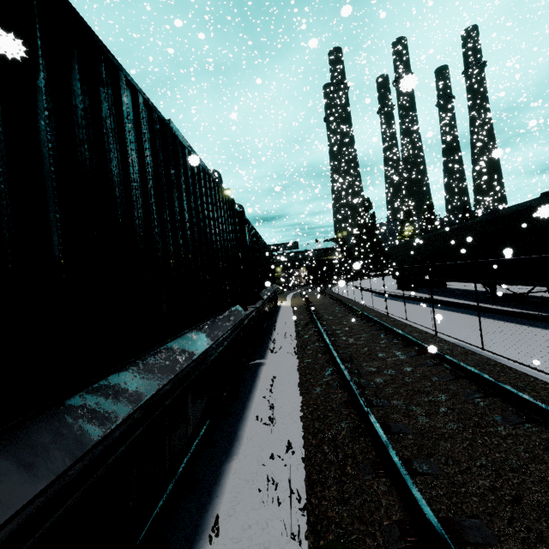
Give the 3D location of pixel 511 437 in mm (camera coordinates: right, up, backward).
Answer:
(2776, -1913, -3213)

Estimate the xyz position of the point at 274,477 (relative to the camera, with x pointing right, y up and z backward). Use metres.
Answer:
(0.00, -2.25, -3.04)

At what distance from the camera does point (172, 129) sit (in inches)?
129

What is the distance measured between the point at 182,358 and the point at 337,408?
2.91 metres

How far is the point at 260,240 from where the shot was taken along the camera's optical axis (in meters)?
12.0

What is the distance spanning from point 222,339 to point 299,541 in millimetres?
2099

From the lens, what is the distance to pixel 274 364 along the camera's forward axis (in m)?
6.79

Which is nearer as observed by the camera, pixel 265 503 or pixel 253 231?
pixel 265 503

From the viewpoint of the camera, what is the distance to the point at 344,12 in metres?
4.20

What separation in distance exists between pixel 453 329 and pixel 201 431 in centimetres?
971

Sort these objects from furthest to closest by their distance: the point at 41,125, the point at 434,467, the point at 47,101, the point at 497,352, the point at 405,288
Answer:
the point at 405,288
the point at 497,352
the point at 434,467
the point at 47,101
the point at 41,125

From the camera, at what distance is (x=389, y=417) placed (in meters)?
3.92

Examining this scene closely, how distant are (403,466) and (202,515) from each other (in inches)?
77.0

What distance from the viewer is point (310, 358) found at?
23.2ft

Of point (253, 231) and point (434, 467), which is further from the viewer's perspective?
point (253, 231)

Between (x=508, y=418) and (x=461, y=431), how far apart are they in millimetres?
702

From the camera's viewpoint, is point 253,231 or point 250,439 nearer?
point 250,439

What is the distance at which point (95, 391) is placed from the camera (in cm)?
153

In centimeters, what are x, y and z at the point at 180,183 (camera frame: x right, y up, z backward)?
(-115, 112, -336)

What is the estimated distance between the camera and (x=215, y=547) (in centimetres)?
225

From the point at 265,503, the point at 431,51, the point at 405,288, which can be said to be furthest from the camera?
the point at 405,288

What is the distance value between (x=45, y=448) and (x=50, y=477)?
0.39 feet

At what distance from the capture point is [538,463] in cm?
279
